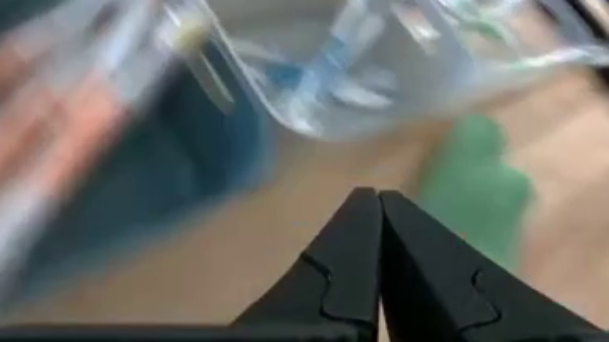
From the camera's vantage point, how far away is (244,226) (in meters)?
0.337

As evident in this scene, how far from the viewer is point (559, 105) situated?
0.573m

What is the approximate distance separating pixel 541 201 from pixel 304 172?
0.244 meters

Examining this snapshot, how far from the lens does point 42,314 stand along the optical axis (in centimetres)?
26.6

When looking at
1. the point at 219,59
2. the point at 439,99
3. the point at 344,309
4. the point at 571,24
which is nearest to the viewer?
the point at 344,309

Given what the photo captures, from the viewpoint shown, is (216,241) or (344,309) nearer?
(344,309)

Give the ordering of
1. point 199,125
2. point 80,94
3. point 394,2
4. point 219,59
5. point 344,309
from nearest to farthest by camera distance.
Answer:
point 344,309 → point 80,94 → point 219,59 → point 199,125 → point 394,2

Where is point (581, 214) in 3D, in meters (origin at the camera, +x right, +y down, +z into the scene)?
(0.256, 0.040, 0.493)

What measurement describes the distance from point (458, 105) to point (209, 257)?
0.267 meters

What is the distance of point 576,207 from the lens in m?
0.494

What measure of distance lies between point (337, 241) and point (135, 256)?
24.0cm

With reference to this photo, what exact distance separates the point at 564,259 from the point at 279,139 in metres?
0.297

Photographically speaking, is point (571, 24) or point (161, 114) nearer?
point (161, 114)

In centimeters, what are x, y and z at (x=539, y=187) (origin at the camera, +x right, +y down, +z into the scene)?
(21.4, 1.5, 48.6)

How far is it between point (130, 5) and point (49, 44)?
45mm

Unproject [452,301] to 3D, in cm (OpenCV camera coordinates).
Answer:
(1.7, 1.5, 6.4)

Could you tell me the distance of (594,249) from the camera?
476 millimetres

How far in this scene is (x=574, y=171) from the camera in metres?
0.522

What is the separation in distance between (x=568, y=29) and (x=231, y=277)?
42.9cm

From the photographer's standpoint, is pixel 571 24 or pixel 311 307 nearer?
pixel 311 307

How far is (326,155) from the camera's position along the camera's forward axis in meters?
0.375

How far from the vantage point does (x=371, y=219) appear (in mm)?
89

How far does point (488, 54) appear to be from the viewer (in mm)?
507
